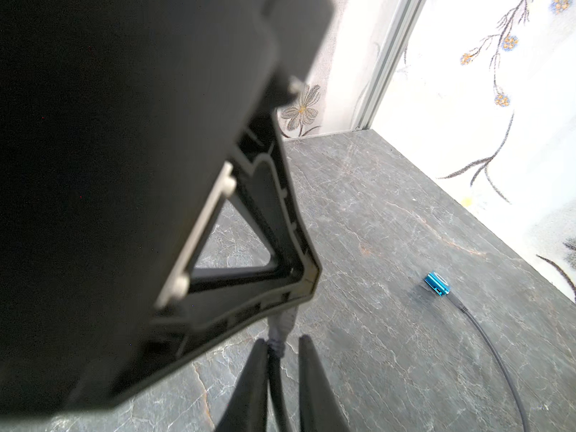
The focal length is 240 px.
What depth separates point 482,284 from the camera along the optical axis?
369mm

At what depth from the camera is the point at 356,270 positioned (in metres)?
0.343

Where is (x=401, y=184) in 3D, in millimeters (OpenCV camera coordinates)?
(224, -59, 490)

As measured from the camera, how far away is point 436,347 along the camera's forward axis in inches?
11.65

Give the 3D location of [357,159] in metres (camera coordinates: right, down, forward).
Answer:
(0.147, -0.112, 0.520)

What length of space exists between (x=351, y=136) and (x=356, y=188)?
17.3cm

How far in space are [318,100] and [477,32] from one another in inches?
12.33

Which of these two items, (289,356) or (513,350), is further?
(513,350)

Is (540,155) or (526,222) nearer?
(540,155)

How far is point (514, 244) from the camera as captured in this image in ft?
1.457

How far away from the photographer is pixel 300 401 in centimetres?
7.7

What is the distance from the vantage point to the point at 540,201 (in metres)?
0.435

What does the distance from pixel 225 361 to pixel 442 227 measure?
0.398 m

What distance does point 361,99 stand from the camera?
2.137 ft

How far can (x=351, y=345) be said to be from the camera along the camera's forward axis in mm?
279

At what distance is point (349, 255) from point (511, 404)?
8.61 inches

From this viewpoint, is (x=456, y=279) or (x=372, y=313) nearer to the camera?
(x=372, y=313)

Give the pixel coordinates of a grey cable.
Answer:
(276, 382)
